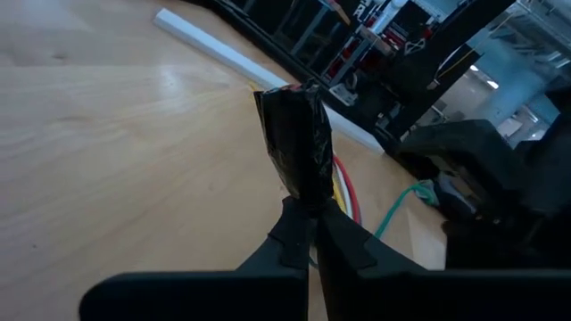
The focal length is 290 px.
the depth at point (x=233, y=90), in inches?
12.4 inches.
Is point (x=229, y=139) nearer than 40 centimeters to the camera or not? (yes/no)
Yes.
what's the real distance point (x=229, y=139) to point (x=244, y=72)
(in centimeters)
17.1 centimeters.
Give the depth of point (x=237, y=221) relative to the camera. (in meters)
0.166 meters.
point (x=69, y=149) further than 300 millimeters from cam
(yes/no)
No.
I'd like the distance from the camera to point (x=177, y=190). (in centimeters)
15.6 centimeters.
